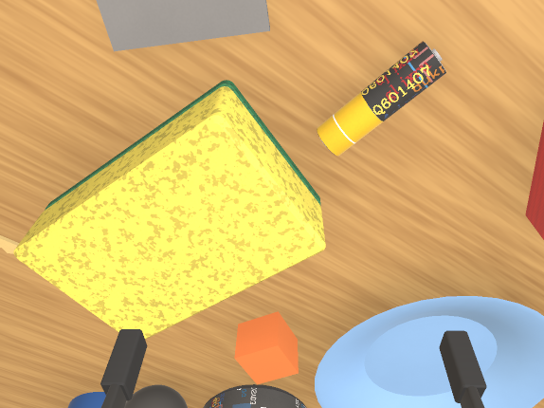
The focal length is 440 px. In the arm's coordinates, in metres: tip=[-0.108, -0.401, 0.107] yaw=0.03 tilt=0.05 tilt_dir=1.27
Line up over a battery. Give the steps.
Battery: pixel (382, 99)
Where the gripper would land: (290, 251)
Error right in the image ≈ 0.034 m
Error up in the image ≈ 0.053 m
Image right, in the arm's axes = (cos(yaw), sin(yaw)) = (cos(0.03), sin(0.03)) = (1.000, 0.030)
Image up, in the arm's axes = (-sin(yaw), cos(yaw)) = (-0.030, 1.000)
Move = error right · image right + error up · image up = 0.034 · (1.000, 0.030) + 0.053 · (-0.030, 1.000) = (0.032, 0.054) m
Goal = tip + move = (-0.108, -0.401) + (0.032, 0.054) = (-0.076, -0.347) m
Length of the move = √(0.032² + 0.054²) = 0.063 m
Lined up before moving (within 0.02 m)? 0.063 ≥ 0.02, so no
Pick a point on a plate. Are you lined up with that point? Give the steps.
Plate: pixel (409, 375)
Where the gripper would land: (290, 251)
Error right in the image ≈ 0.075 m
Error up in the image ≈ -0.130 m
Image right, in the arm's axes = (cos(yaw), sin(yaw)) = (cos(0.03), sin(0.03)) = (1.000, 0.030)
Image up, in the arm's axes = (-sin(yaw), cos(yaw)) = (-0.030, 1.000)
Move = error right · image right + error up · image up = 0.075 · (1.000, 0.030) + (-0.130) · (-0.030, 1.000) = (0.079, -0.128) m
Goal = tip + move = (-0.108, -0.401) + (0.079, -0.128) = (-0.029, -0.529) m
Length of the move = √(0.079² + (-0.128)²) = 0.150 m
Lined up (within 0.02 m)? 0.150 ≥ 0.02, so no
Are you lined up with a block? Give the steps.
Block: pixel (266, 348)
Where the gripper would land: (290, 251)
Error right in the image ≈ -0.012 m
Error up in the image ≈ -0.078 m
Image right, in the arm's axes = (cos(yaw), sin(yaw)) = (cos(0.03), sin(0.03)) = (1.000, 0.030)
Image up, in the arm's axes = (-sin(yaw), cos(yaw)) = (-0.030, 1.000)
Move = error right · image right + error up · image up = -0.012 · (1.000, 0.030) + (-0.078) · (-0.030, 1.000) = (-0.010, -0.078) m
Goal = tip + move = (-0.108, -0.401) + (-0.010, -0.078) = (-0.118, -0.479) m
Length of the move = √((-0.010)² + (-0.078)²) = 0.079 m
Lined up (within 0.02 m)? 0.079 ≥ 0.02, so no
